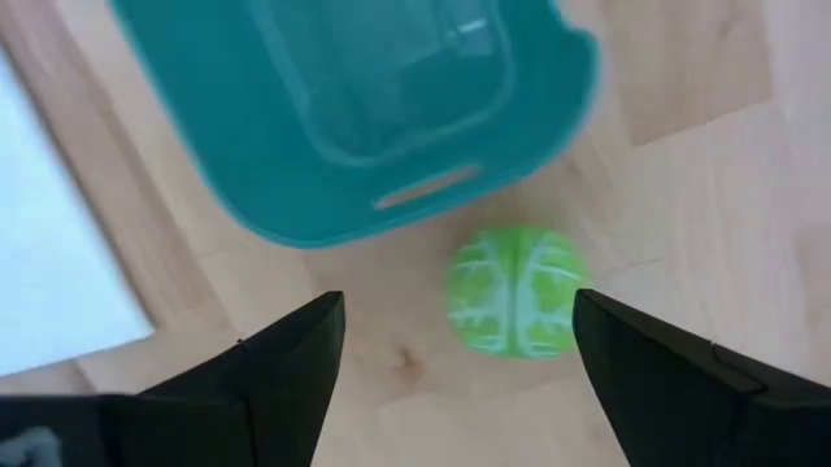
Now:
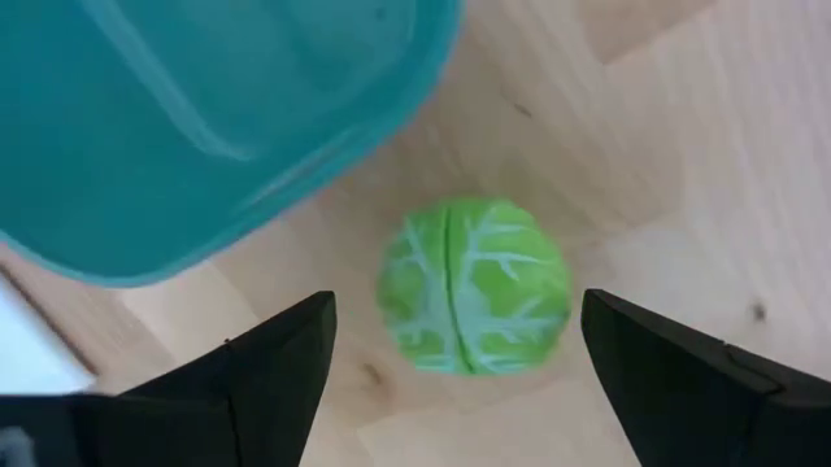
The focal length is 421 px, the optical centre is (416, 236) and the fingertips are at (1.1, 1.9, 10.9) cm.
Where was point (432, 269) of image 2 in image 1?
[501, 272]
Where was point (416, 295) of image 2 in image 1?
[484, 289]
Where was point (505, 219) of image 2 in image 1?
[556, 244]
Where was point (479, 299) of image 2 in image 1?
[533, 297]
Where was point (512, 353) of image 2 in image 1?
[548, 343]
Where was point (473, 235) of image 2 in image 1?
[535, 251]
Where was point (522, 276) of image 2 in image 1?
[563, 286]
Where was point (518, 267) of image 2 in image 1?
[562, 279]
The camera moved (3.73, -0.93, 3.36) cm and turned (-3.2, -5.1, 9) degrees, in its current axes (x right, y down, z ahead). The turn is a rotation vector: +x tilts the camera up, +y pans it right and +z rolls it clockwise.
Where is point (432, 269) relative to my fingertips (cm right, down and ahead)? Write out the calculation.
Same point in image 1: (501, 272)
Lens distortion: small
Without the rotation = (501, 272) rotated by (3.2, 5.1, -9) degrees = (543, 232)
Shift in x = 543 - 432 = 111 px
Pixels from centre = 543 - 416 = 127 px
Depth = (focal length * move right - pixels from centre * move ahead) / shift = (421 * 3.73 - 127 * 3.36) / 111 = (1570.33 - 426.72) / 111 = 1143.61 / 111 = 10.3 cm
Right of the camera = (x - centre x) * depth / focal length = (432 - 416) * 10.3 / 421 = 0.4 cm
Down from the camera = (y - centre y) * depth / focal length = (269 - 236) * 10.3 / 421 = 0.8 cm
Offset = (right, down, depth) - fingertips = (0.4, 0.8, 10.3) - (1.1, 1.9, 10.9) = (-0.7, -1.1, -0.6) cm
Between the fingers? maybe
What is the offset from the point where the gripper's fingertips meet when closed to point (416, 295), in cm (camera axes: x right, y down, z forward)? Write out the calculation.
Same point in image 1: (484, 289)
Lens distortion: small
Without the rotation = (484, 289) rotated by (3.2, 5.1, -9) degrees = (528, 252)
Shift in x = 528 - 416 = 112 px
Pixels from centre = 528 - 416 = 112 px
Depth = (focal length * move right - pixels from centre * move ahead) / shift = (421 * 3.73 - 112 * 3.36) / 112 = (1570.33 - 376.32) / 112 = 1194.01 / 112 = 10.7 cm
Right of the camera = (x - centre x) * depth / focal length = (416 - 416) * 10.7 / 421 = 0.0 cm
Down from the camera = (y - centre y) * depth / focal length = (295 - 236) * 10.7 / 421 = 1.5 cm
Offset = (right, down, depth) - fingertips = (0.0, 1.5, 10.7) - (1.1, 1.9, 10.9) = (-1.1, -0.4, -0.2) cm
Between the fingers? yes
